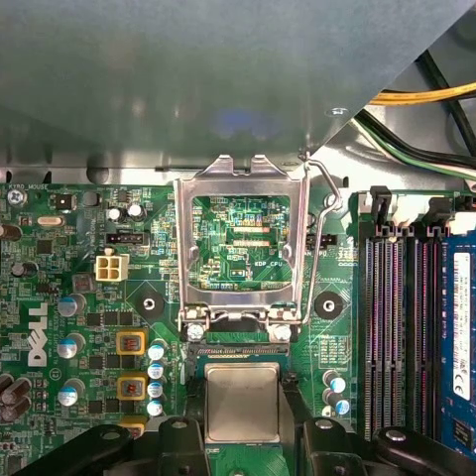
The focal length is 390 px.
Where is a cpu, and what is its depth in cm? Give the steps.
Location: (242, 399)
Edge pixels: (241, 363), (241, 442)
Apparent size = 442 - 363 = 79 px
True size ~ 3.1 cm
Distance = focal length * true size / apparent size = 390 * 3.1 / 79 = 15.3 cm
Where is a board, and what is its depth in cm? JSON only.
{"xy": [52, 269], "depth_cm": 16.3}
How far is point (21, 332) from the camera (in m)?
0.162
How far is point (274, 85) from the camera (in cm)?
8.3
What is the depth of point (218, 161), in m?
0.136
